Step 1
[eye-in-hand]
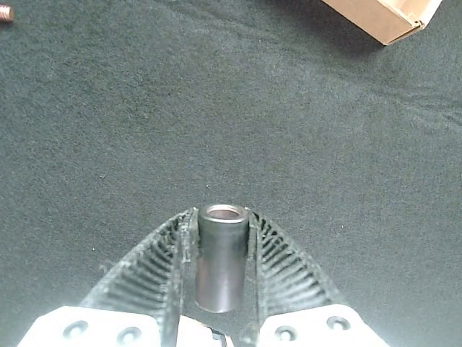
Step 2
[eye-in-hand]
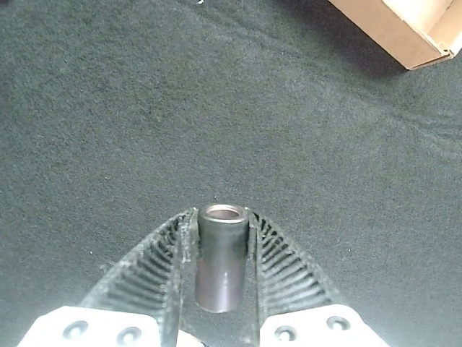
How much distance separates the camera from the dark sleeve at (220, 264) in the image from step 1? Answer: Depth: 12.2 centimeters.
